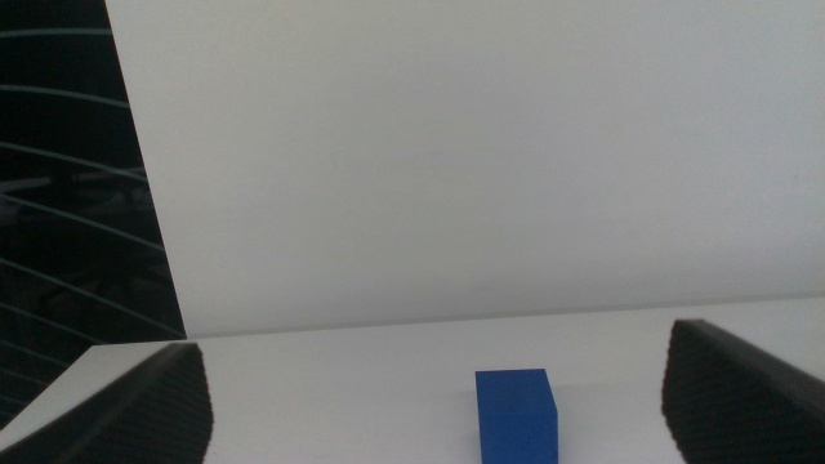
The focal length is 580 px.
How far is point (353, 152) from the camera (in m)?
0.58
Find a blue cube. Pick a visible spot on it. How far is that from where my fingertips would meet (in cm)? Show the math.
Where the fingertips would meet: at (431, 384), depth: about 11.9 cm
Blue cube: at (517, 405), depth: about 37.0 cm
Ahead = object depth - fingertip depth = 37.0 - 11.9 = 25.1 cm
Right of the fingertips: about 6.3 cm
Down from the fingertips: about 7.8 cm
Distance = sqrt(ahead^2 + right^2 + down^2) = sqrt(25.1^2 + 6.3^2 + 7.8^2) = 27.0 cm
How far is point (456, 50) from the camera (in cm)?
54.4
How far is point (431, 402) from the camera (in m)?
0.46
